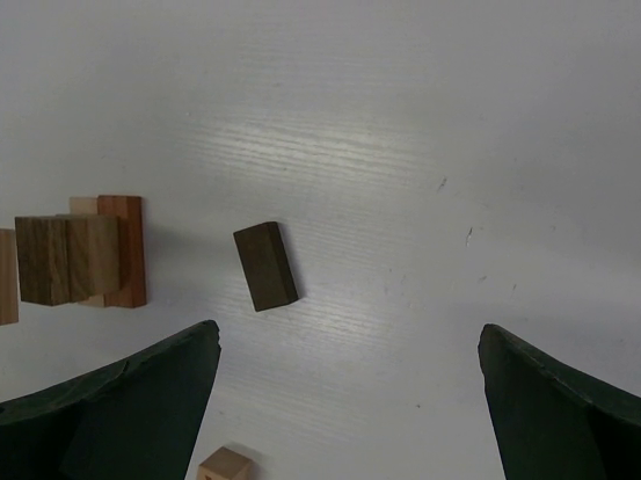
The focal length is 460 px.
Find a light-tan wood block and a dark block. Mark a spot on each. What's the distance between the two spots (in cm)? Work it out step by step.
Light-tan wood block: pixel (224, 474), depth ≈ 34.6 cm
Dark block: pixel (260, 246), depth ≈ 32.1 cm
Difference in the image plane ≈ 17.6 cm
Depth difference = 34.6 − 32.1 = 2.5 cm
Distance = √(difference in the image plane² + depth difference²) = √(17.6² + 2.5²) = 17.8 cm
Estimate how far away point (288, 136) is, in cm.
31.7
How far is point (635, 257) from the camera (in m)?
0.264
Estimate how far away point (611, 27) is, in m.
0.251
